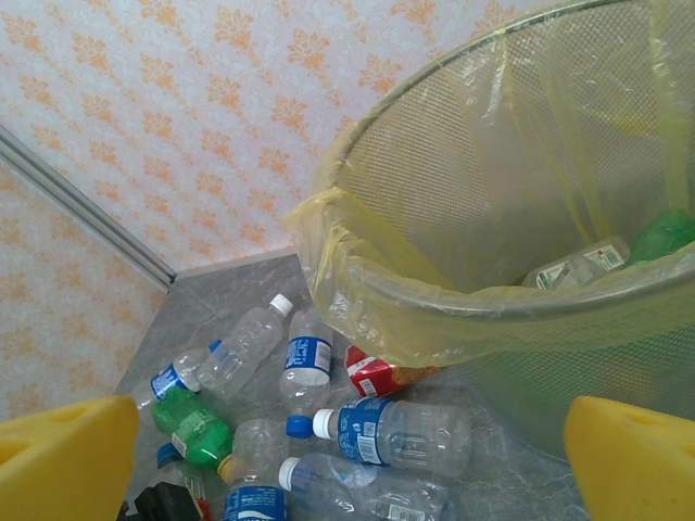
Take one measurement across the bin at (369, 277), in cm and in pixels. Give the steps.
Physical size ~ 28.0 cm
Opposite edges: (490, 33), (490, 403)
Apparent size = 403 - 33 = 370 px
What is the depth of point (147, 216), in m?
0.83
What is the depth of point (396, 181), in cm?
34.5
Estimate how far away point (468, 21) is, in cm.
46.4
